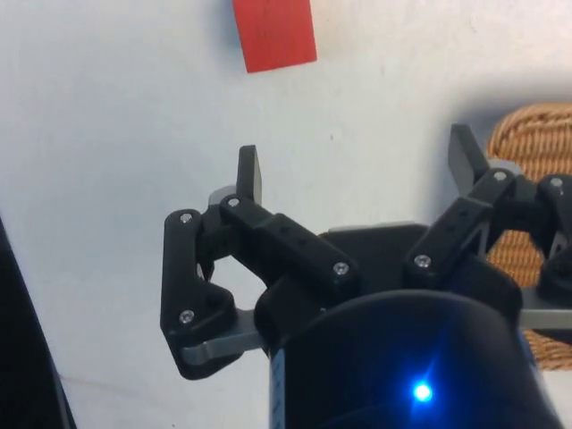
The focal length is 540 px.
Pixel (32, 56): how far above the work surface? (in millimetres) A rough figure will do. 0 mm
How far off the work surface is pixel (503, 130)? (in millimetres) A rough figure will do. 56 mm
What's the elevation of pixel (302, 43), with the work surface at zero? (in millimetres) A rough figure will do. 52 mm
